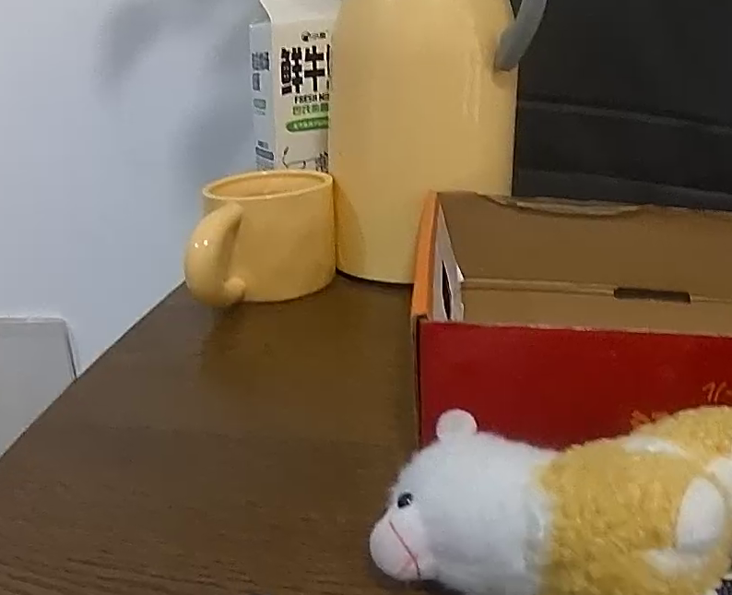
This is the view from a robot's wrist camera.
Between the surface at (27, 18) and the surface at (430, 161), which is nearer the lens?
The surface at (430, 161)
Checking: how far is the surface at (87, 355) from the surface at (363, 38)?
0.664 m
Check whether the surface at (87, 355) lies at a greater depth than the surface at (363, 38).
Yes
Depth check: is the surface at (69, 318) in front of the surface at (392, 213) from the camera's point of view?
No
